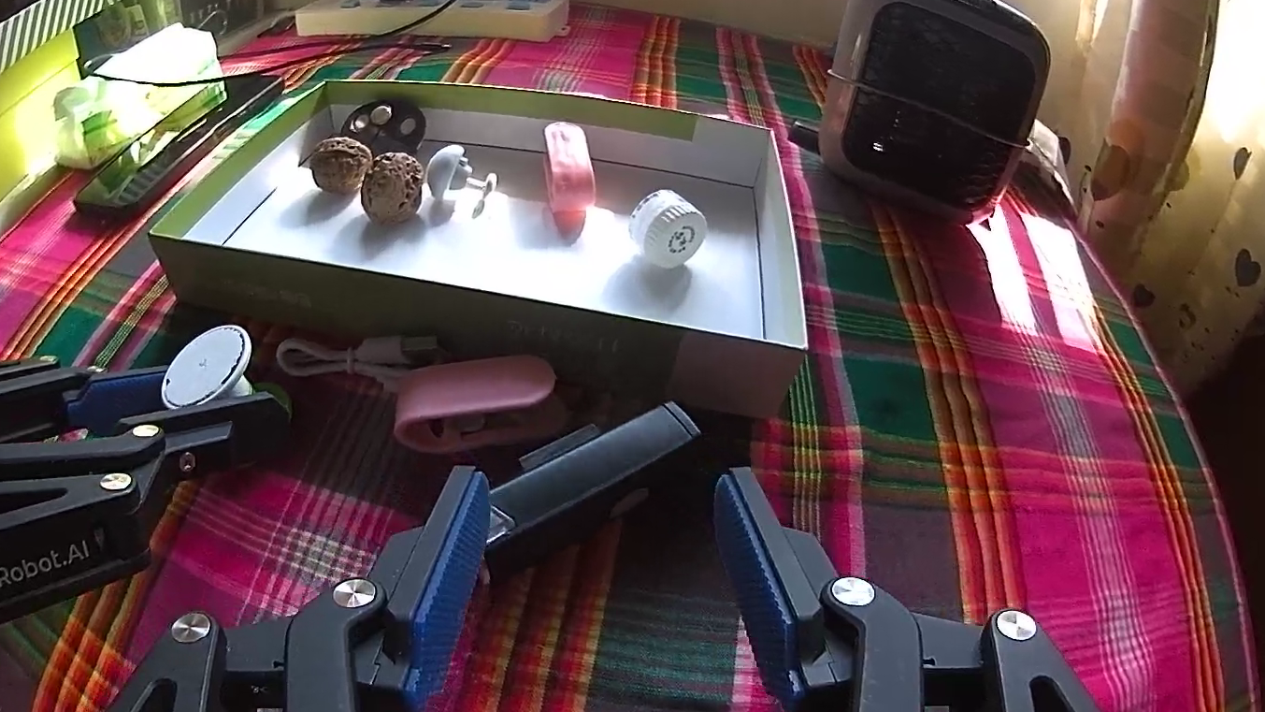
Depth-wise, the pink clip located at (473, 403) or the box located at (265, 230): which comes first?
the pink clip
